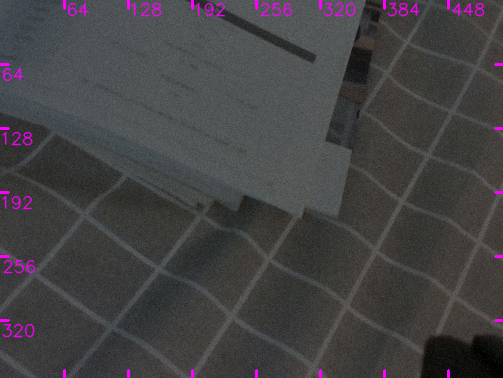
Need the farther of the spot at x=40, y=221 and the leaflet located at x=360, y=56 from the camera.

the leaflet located at x=360, y=56

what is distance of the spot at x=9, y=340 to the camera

28.0 cm

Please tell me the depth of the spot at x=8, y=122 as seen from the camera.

33.6 cm

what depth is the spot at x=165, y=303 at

30.3 cm

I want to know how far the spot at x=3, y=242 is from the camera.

30.1 cm

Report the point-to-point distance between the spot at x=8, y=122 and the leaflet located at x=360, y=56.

21.5 cm

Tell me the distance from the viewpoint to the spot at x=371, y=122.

38.4 cm

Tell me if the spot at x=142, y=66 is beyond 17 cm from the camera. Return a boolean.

true

